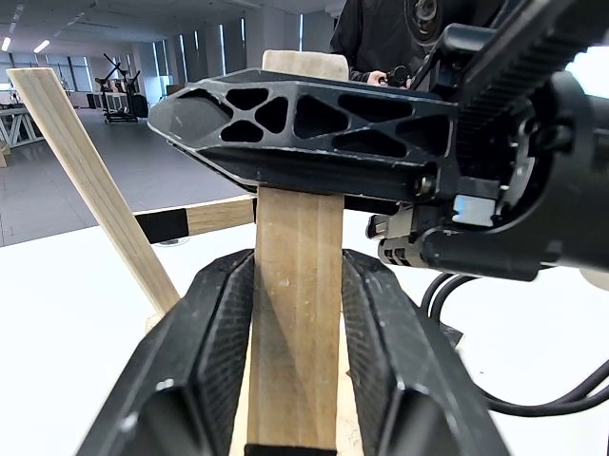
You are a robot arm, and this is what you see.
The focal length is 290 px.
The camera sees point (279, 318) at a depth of 9.3 cm.
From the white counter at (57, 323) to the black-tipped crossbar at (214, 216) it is 22.5 cm.
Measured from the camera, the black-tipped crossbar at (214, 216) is 27.0 cm away.
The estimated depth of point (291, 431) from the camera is 9.2 cm.
